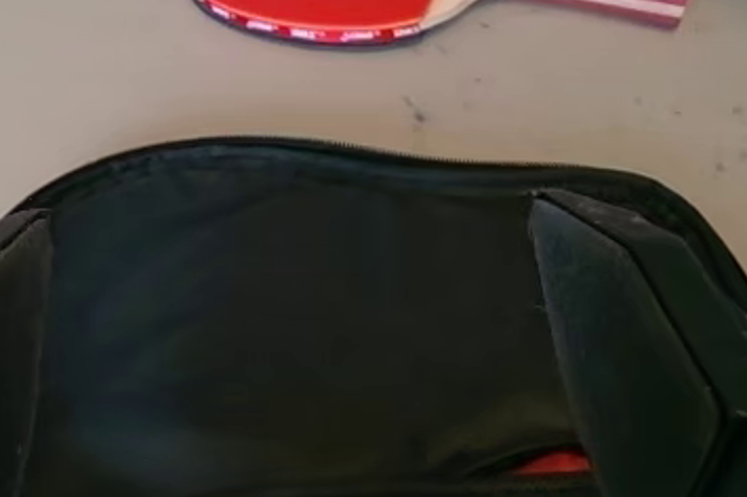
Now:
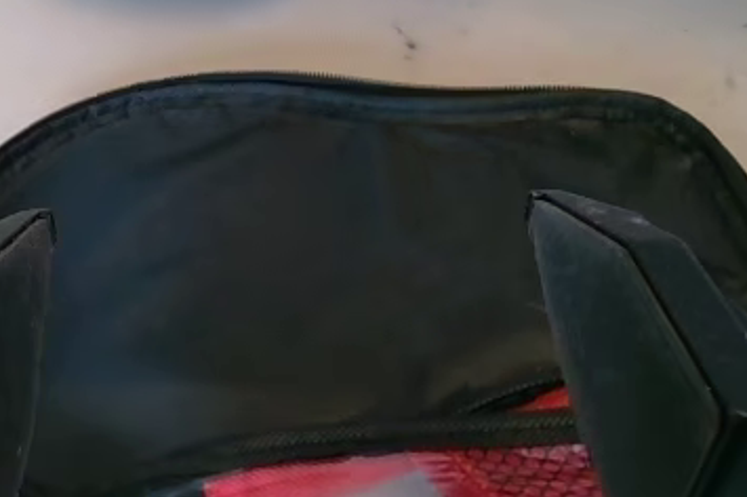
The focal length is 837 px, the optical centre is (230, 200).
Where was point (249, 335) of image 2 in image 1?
[259, 390]
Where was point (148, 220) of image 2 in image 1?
[165, 274]
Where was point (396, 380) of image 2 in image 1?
[399, 439]
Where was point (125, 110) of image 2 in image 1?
[146, 168]
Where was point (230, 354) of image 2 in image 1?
[241, 408]
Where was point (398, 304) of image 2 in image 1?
[402, 366]
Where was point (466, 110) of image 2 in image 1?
[470, 183]
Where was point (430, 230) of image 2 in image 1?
[434, 296]
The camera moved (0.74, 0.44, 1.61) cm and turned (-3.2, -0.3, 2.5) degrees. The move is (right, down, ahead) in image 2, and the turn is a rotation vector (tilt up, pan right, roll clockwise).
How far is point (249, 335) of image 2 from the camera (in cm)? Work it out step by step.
In image 1: (259, 390)
Lens distortion: small
Corrected for the turn = (259, 390) rotated by (3.2, 0.3, -2.5) degrees = (270, 340)
Disparity in x = 270 - 249 = 21 px
Pixels from centre = 270 - 230 = 40 px
Depth = (focal length × move right - pixels from centre × move ahead) / disparity = (837 × 0.74 - 40 × 1.61) / 21 = (619.38 - 64.4) / 21 = 554.98 / 21 = 26.4 cm
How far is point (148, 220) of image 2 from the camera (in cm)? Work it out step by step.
In image 1: (165, 274)
Lens distortion: small
Corrected for the turn = (165, 274) rotated by (3.2, 0.3, -2.5) degrees = (172, 230)
Disparity in x = 172 - 148 = 24 px
Pixels from centre = 172 - 230 = -58 px
Depth = (focal length × move right - pixels from centre × move ahead) / disparity = (837 × 0.74 - (-58) × 1.61) / 24 = (619.38 - (-93.38)) / 24 = 712.76 / 24 = 29.7 cm
